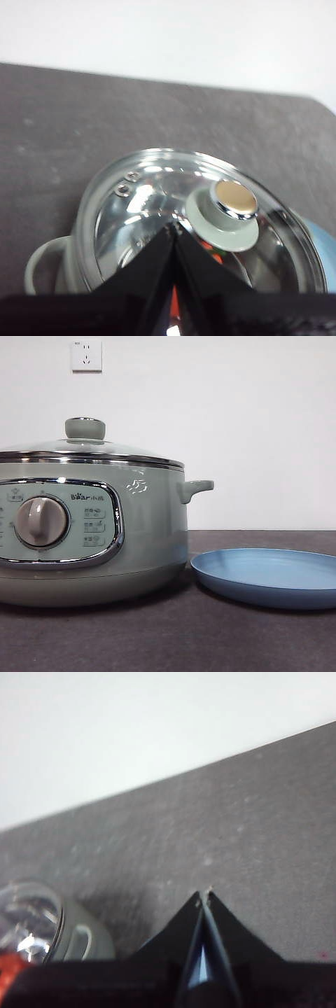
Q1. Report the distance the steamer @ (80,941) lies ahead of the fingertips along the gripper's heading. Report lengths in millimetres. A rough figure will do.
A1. I'd say 191 millimetres.

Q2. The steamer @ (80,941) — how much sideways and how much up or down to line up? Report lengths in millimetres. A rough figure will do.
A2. Jog 146 millimetres to the left and 176 millimetres down.

